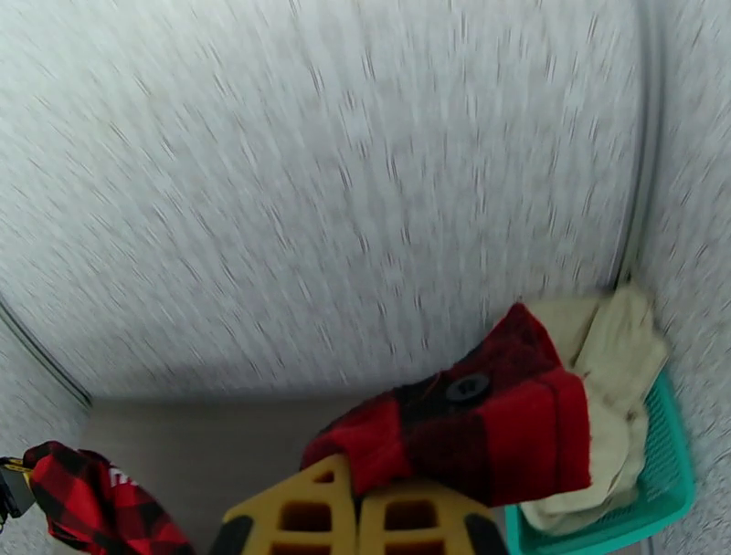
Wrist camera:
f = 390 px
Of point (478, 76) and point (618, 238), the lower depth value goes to point (478, 76).
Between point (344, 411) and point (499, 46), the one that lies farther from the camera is point (344, 411).
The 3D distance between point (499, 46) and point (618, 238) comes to 32.3 centimeters.
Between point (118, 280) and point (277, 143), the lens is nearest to point (277, 143).
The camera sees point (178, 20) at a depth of 27.5 centimeters.
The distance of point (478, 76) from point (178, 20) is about 30.8 centimeters.
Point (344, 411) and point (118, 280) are 42.5 centimeters apart.
